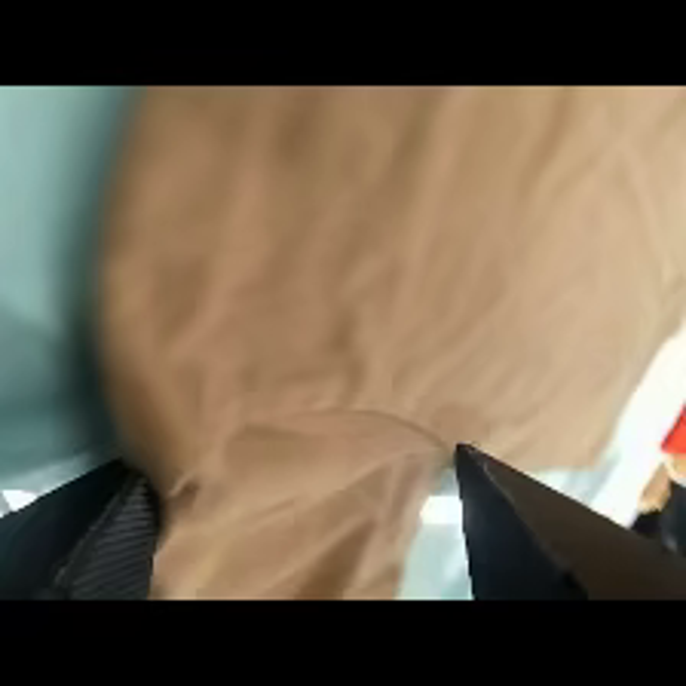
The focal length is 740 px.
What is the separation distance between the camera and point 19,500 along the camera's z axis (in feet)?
0.50

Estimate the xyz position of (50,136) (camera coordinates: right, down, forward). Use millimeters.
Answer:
(-44, -36, 120)

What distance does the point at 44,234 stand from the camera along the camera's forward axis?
0.13 m

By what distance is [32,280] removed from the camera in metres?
0.13

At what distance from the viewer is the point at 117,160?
0.432ft

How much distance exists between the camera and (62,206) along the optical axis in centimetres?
12.8

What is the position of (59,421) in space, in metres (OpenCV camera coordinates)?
(-0.053, 0.014, 0.151)

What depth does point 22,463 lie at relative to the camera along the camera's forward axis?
0.15 metres

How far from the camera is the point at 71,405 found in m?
0.15

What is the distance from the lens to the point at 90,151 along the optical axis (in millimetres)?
127

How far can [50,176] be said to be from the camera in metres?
0.12

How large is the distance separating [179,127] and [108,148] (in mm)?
15

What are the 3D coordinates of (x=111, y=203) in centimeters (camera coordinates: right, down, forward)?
(-3.8, -2.8, 13.5)
